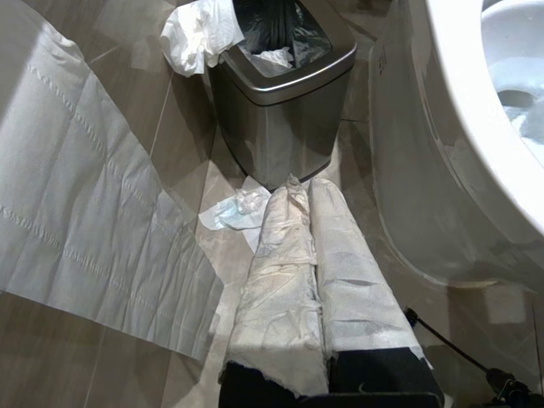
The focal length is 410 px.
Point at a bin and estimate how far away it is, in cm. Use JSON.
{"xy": [284, 110], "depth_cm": 59.0}
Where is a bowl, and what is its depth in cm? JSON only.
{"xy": [455, 96], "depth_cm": 37.7}
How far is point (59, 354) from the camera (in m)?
0.367
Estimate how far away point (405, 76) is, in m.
0.631
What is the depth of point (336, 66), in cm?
55.7
